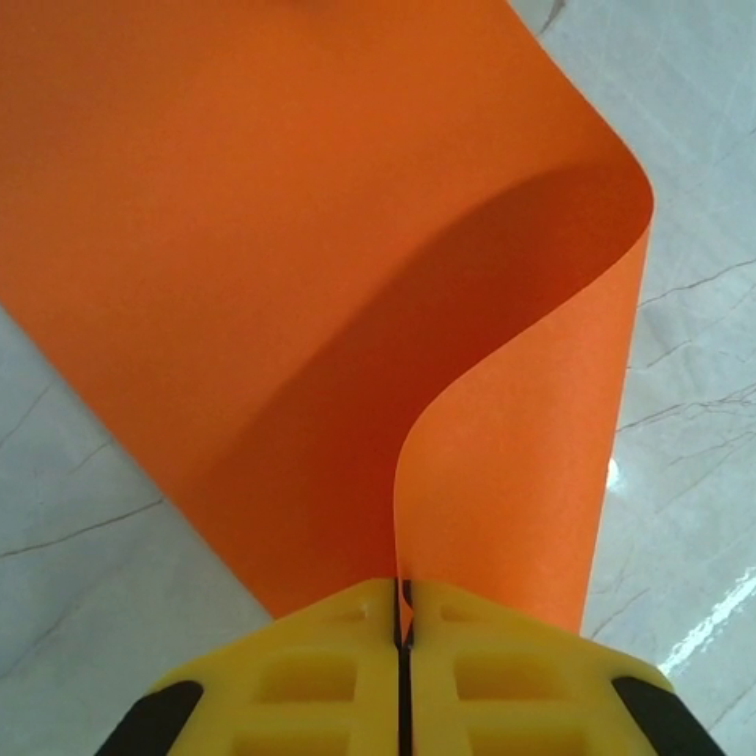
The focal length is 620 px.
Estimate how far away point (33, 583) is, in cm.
9.2
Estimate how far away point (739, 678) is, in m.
0.135
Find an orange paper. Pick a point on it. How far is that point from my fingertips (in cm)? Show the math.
Where the fingertips would meet: pixel (404, 614), depth ~ 9.3 cm
Orange paper: pixel (304, 237), depth ~ 9.7 cm
Ahead = object depth - fingertip depth = 9.7 - 9.3 = 0.4 cm
Right of the fingertips ~ -1.6 cm
Down from the fingertips ~ -5.8 cm
Straight-line distance = sqrt(ahead**2 + right**2 + down**2) = sqrt(0.4**2 + (-1.6)**2 + (-5.8)**2) = 6.0 cm
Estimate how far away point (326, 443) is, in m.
0.099
